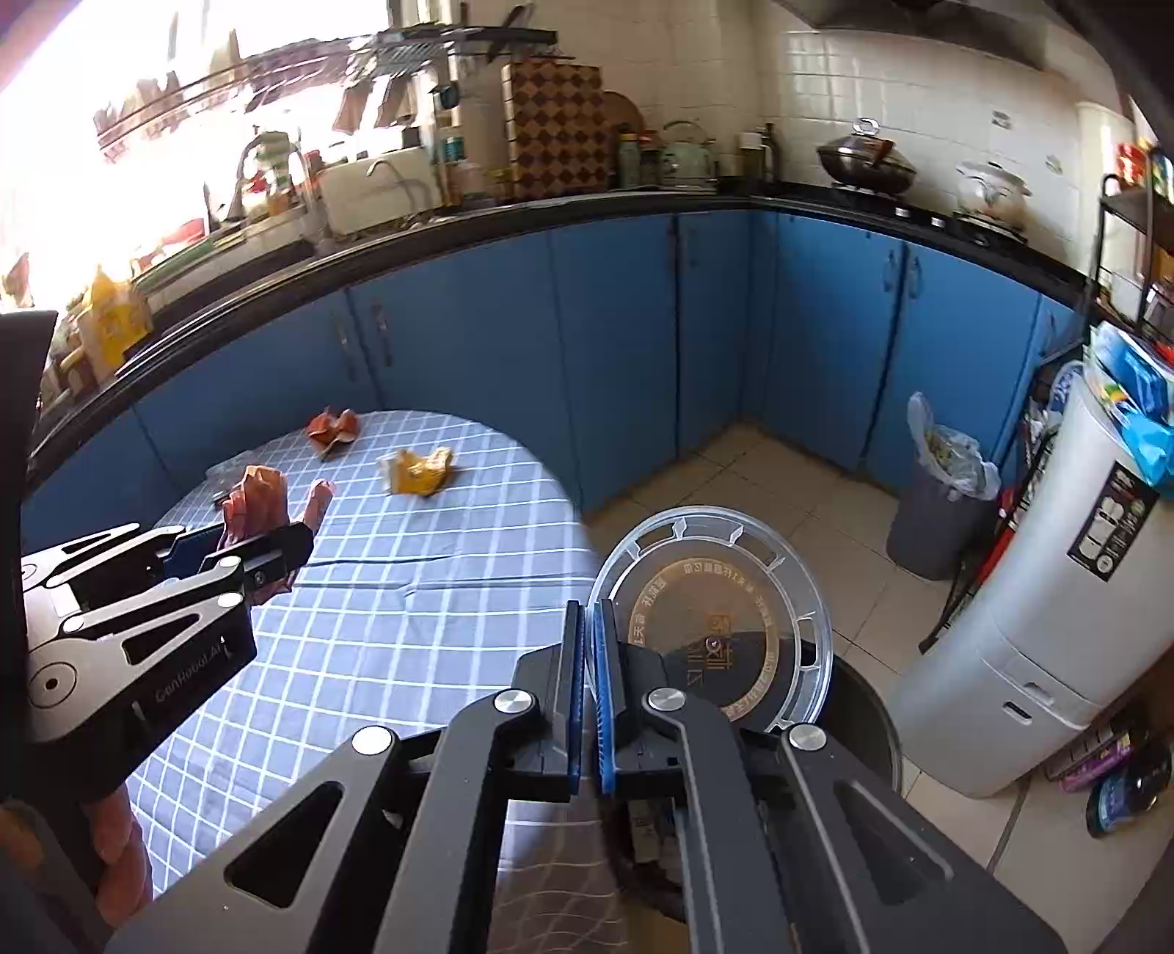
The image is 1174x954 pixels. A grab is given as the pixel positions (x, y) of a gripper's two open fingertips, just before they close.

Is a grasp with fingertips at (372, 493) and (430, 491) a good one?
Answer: Yes

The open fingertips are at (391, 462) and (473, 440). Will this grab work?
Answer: No

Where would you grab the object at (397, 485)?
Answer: [[371, 487], [445, 484]]

